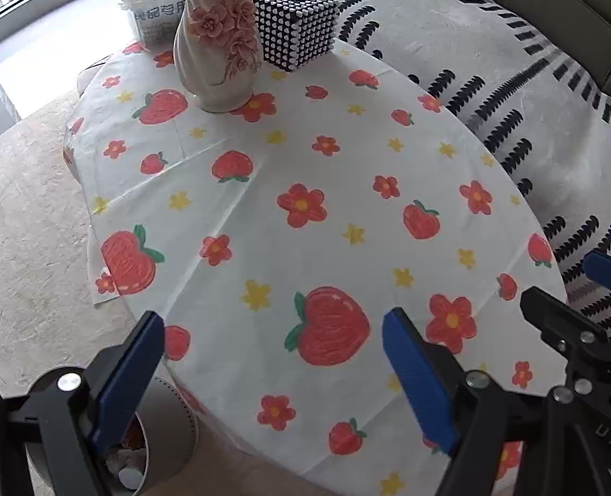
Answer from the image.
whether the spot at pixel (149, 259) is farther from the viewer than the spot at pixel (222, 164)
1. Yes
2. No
2. No
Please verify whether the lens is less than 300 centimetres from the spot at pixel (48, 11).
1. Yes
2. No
1. Yes
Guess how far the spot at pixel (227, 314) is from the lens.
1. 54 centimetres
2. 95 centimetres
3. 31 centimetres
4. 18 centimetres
3. 31 centimetres
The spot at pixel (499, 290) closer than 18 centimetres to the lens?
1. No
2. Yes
1. No
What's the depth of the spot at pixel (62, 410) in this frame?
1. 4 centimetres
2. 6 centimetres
2. 6 centimetres
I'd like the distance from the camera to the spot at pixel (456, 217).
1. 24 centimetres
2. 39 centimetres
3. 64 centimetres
2. 39 centimetres
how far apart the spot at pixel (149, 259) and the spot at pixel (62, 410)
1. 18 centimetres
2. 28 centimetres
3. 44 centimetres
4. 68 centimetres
2. 28 centimetres
